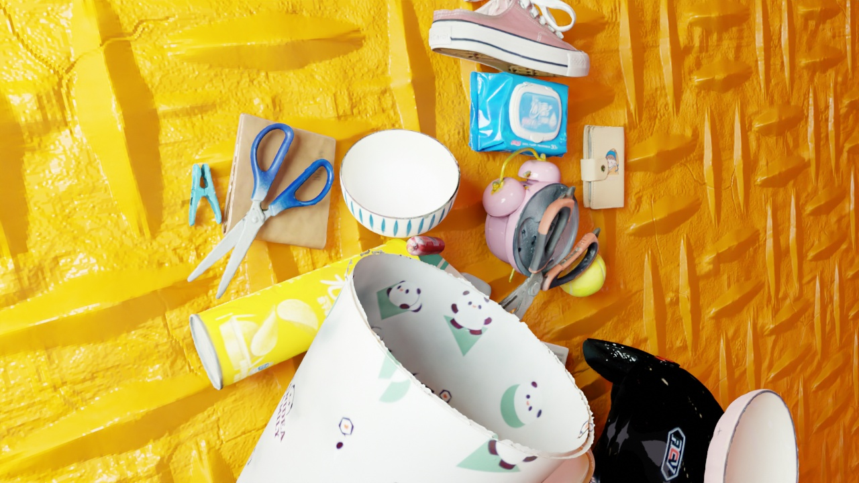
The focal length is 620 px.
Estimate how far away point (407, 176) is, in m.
0.59
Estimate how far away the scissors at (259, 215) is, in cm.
55.8
